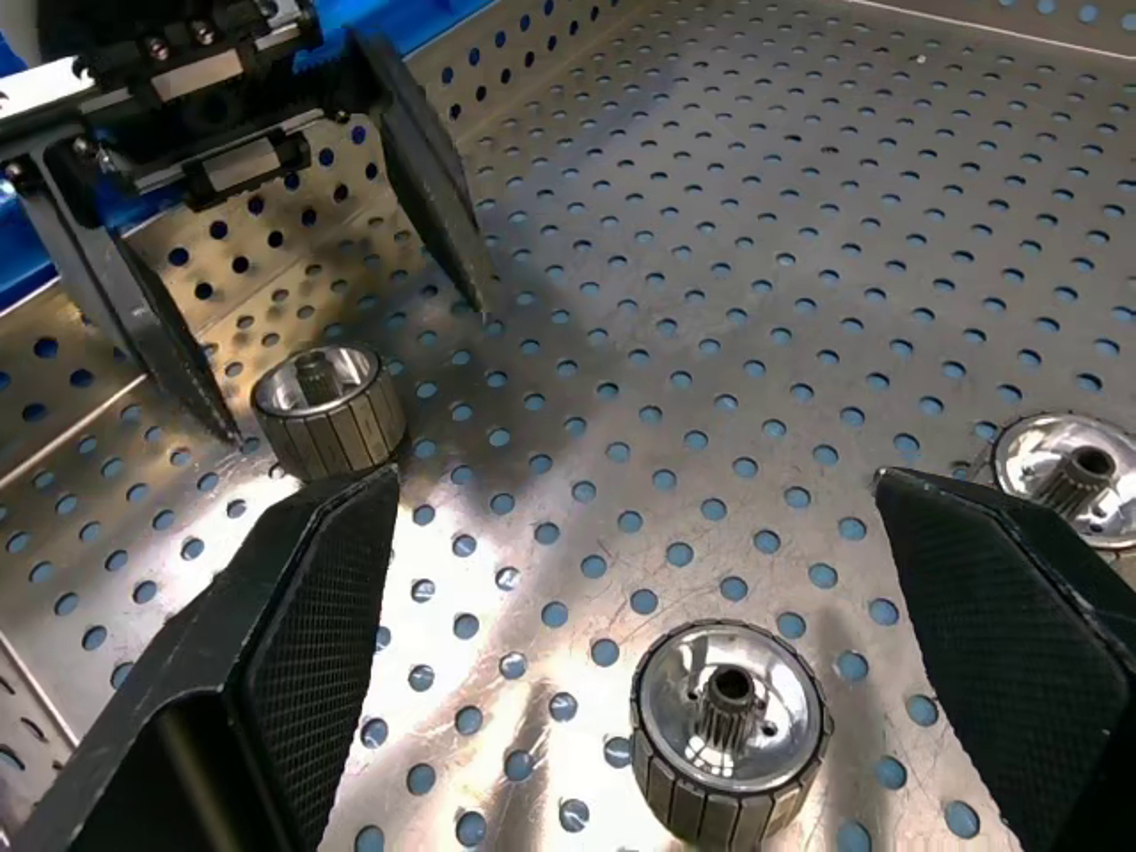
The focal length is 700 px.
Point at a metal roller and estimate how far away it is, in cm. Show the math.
Pixel: (329, 412)
Edges: (265, 432), (393, 390)
Span in pixels = √((393 − 265)² + (432 − 390)²) = 135 px
Physical span ≈ 3.5 cm
Depth = focal length × physical span / span in pixels = 700 × 3.5 / 135 = 18.1 cm
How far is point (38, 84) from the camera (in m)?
0.141
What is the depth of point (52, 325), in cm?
19.9
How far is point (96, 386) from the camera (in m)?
0.219
